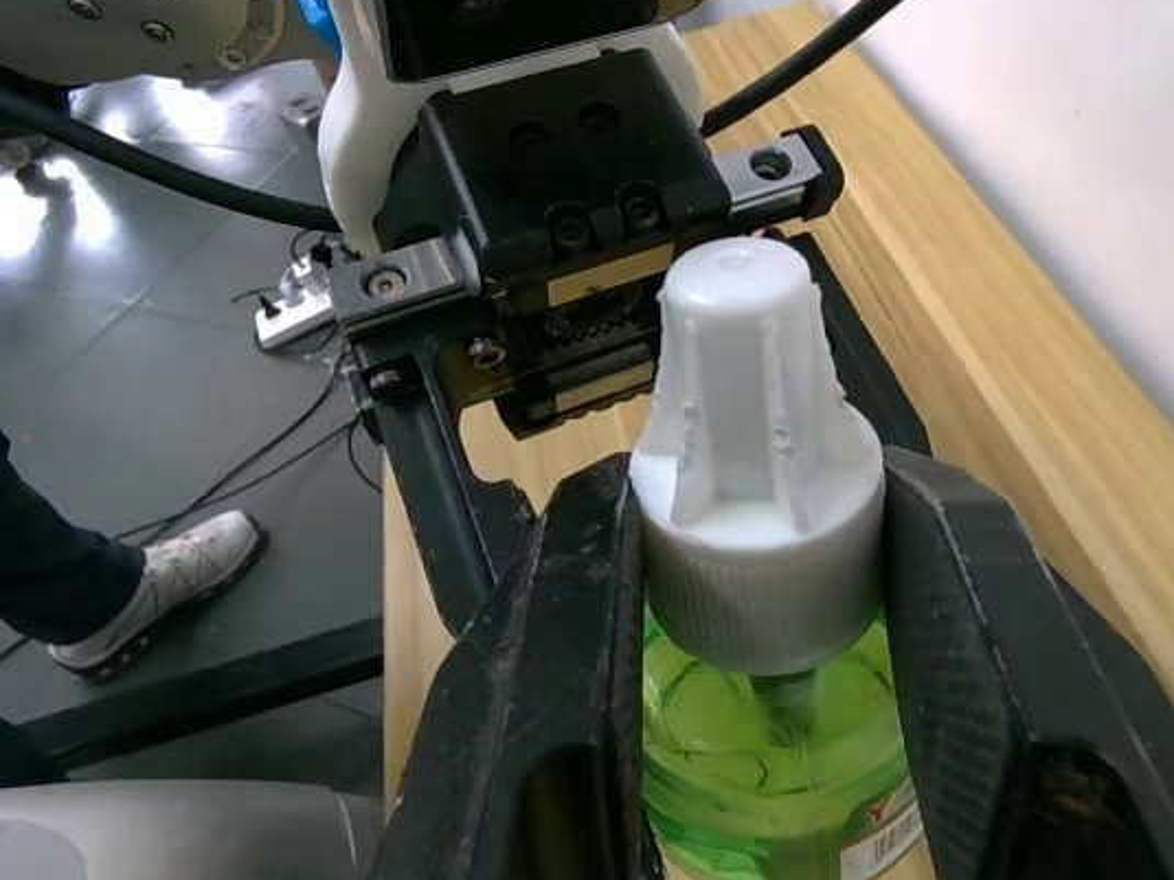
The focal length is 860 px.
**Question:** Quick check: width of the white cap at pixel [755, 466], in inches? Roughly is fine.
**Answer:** About 1 inch.

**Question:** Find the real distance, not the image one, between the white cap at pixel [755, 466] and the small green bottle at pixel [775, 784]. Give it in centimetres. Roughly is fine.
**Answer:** The distance is about 4 centimetres.

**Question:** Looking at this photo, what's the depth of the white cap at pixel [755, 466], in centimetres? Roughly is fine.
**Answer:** Estimated at 8 centimetres.

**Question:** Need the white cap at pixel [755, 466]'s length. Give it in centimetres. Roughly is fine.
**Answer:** 4 centimetres.

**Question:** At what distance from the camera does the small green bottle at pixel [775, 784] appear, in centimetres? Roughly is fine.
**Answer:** About 10 centimetres.

